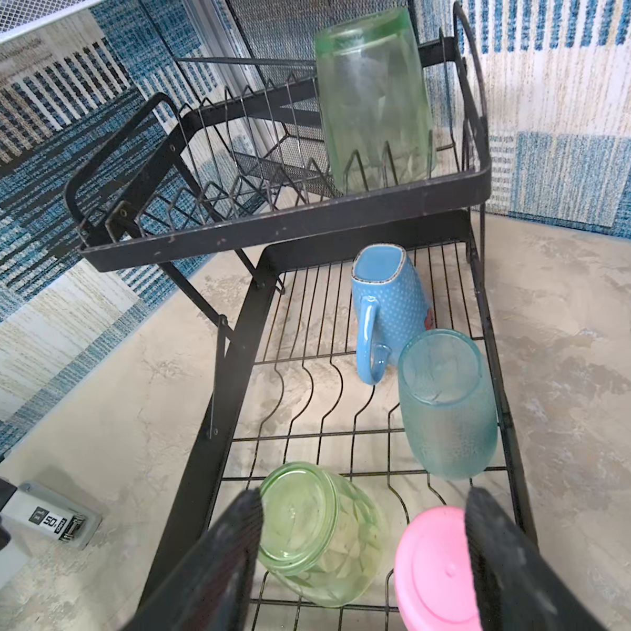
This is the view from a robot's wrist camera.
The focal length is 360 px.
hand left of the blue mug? yes
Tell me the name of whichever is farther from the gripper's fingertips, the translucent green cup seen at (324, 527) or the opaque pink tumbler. the translucent green cup
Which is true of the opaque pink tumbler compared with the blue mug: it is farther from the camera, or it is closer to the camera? closer
